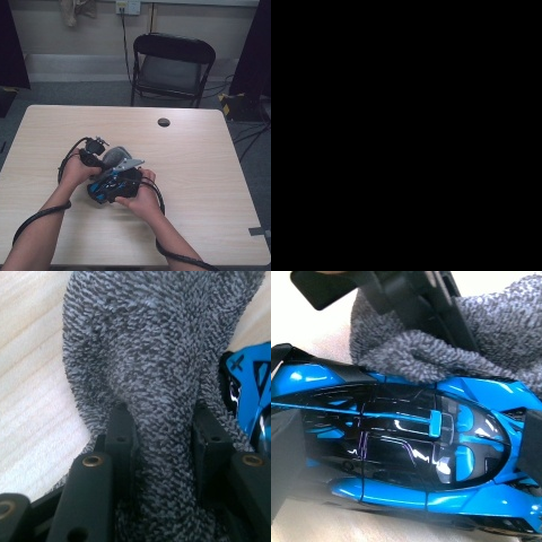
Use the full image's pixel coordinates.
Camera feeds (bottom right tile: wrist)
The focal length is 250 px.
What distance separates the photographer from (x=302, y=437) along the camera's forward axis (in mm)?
81

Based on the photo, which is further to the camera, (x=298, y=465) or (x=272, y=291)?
(x=272, y=291)

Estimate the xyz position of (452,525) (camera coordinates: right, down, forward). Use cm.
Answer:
(1.8, 4.6, 9.6)

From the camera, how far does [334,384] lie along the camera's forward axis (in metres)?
0.11

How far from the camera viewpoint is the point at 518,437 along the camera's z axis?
105 mm

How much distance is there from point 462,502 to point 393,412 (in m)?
0.04

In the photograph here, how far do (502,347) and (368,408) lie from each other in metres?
0.07

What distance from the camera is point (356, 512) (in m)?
0.11

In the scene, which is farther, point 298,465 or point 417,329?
point 417,329

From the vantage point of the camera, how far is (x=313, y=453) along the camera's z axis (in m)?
0.10

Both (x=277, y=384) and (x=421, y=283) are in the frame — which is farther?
(x=277, y=384)

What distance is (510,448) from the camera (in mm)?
103

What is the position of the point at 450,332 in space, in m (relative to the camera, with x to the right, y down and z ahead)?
(0.019, -0.032, 0.107)

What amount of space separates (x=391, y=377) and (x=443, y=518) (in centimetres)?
6.3

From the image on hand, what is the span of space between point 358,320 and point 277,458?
74 millimetres

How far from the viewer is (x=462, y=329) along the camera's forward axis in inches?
4.24

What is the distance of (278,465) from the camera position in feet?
0.22
